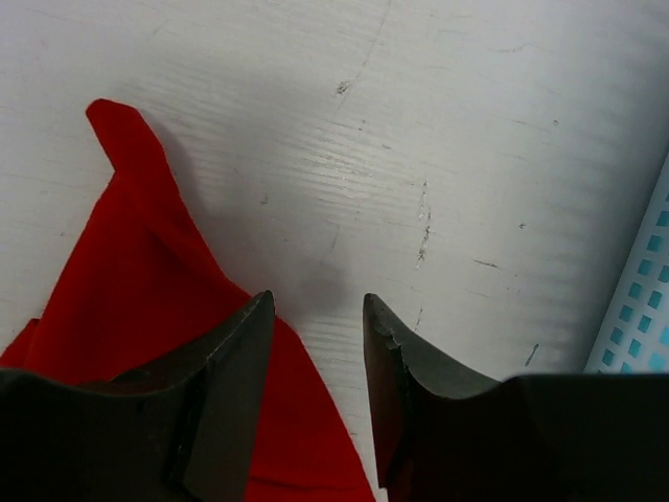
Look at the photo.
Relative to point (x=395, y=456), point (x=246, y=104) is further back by 73 millimeters.
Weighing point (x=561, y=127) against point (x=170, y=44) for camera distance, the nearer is point (x=170, y=44).
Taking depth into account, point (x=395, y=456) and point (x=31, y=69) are 159 millimeters apart.
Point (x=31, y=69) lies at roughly 133 millimeters from the camera.
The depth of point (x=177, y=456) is 62 millimeters.
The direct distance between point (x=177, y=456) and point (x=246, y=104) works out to 121 millimeters.
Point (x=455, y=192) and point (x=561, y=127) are 54 millimeters apart.
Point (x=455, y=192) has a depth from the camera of 169 millimeters.
